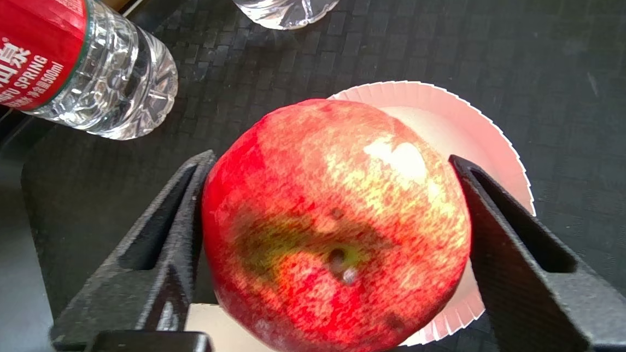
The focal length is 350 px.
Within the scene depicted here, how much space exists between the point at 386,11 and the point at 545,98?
0.08 metres

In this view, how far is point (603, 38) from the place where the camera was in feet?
0.44

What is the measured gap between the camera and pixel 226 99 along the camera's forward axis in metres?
0.20

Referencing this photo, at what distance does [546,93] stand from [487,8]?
45 mm

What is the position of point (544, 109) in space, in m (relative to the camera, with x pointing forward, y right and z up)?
(0.139, 0.090, 0.026)

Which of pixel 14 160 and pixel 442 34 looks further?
pixel 14 160

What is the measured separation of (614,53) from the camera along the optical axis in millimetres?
133

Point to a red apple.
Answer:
(334, 230)

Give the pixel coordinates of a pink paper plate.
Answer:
[477,132]

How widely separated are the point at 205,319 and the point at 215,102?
118 mm

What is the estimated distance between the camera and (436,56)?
0.515 feet

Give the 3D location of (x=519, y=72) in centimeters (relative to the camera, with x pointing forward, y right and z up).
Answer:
(14.4, 8.4, 4.2)

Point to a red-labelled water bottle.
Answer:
(61,62)

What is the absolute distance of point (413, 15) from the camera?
16.3 centimetres

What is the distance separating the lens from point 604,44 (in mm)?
135

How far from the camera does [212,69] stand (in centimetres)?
20.2

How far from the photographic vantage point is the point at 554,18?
14.2cm

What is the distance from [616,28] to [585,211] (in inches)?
2.76

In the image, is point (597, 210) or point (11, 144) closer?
point (597, 210)
